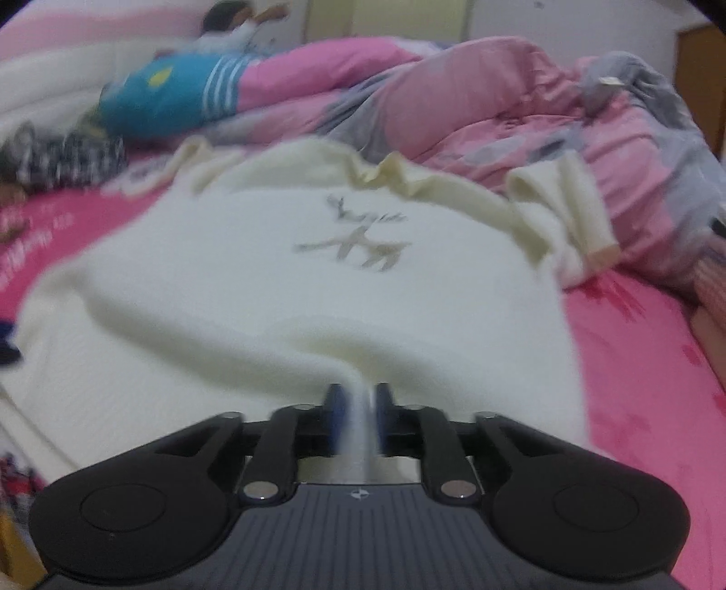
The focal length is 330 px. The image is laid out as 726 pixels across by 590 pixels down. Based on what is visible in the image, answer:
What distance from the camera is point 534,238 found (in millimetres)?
356

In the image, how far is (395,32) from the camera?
5.215ft

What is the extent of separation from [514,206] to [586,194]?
0.327 ft

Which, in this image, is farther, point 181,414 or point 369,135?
point 369,135

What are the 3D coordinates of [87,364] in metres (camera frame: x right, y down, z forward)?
(-0.171, 0.032, 0.161)

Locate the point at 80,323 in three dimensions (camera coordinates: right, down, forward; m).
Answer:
(-0.201, 0.008, 0.184)

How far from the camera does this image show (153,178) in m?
0.462

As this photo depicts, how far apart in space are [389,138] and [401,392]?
46.0 cm

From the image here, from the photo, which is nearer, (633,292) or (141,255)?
(141,255)

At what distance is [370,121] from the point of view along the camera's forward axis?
1.555ft

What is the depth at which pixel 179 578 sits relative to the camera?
3.2 cm

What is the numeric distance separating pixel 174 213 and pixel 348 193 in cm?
23.9

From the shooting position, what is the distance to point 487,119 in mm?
487

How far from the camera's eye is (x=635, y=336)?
0.930 ft

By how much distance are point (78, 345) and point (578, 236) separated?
491 mm

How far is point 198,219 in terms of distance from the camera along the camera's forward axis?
33.6 centimetres

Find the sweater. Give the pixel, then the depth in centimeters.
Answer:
(272, 281), 25.8 centimeters

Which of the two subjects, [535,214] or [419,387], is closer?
[419,387]
